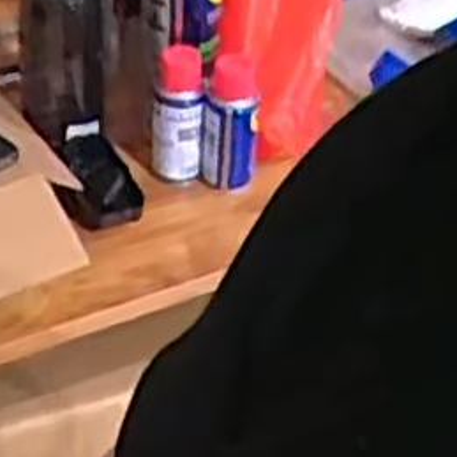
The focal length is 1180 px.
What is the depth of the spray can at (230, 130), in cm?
99.1
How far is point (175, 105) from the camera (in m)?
0.982
